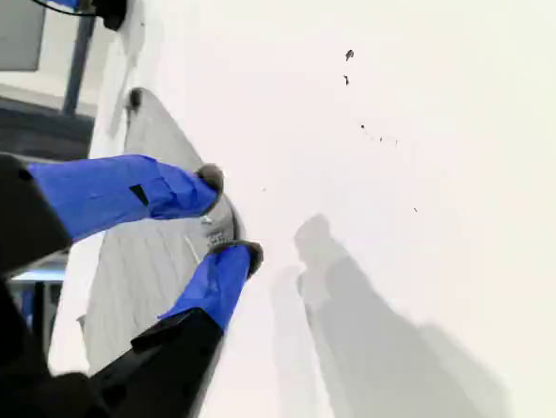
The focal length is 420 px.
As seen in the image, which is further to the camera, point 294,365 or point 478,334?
point 294,365

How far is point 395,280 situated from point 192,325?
59 mm

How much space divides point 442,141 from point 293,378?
0.10m

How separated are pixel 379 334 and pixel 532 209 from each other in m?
0.05

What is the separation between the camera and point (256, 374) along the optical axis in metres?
0.18

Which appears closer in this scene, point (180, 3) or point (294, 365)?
point (294, 365)

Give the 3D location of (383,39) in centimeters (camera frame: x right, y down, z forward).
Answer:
(3.4, -5.5, 13.8)

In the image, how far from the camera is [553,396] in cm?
8.5

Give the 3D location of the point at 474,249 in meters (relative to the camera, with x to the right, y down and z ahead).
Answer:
(0.047, 0.010, 0.103)

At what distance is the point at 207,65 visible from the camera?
27.0 cm

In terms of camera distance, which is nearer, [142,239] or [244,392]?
[244,392]

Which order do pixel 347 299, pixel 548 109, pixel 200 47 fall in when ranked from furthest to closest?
pixel 200 47, pixel 347 299, pixel 548 109

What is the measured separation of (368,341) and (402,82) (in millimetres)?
78

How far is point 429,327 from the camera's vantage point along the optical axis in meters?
0.11

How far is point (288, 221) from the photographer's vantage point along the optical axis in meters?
0.17

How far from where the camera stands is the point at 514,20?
10.1 cm

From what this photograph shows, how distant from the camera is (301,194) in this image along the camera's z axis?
0.543 feet

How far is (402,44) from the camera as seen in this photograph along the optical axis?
0.429 ft

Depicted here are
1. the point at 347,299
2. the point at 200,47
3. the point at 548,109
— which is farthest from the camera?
the point at 200,47

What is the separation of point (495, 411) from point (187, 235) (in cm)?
19.4

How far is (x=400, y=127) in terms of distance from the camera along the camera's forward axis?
0.13 meters

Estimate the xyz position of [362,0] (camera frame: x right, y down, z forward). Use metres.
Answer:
(0.029, -0.073, 0.149)
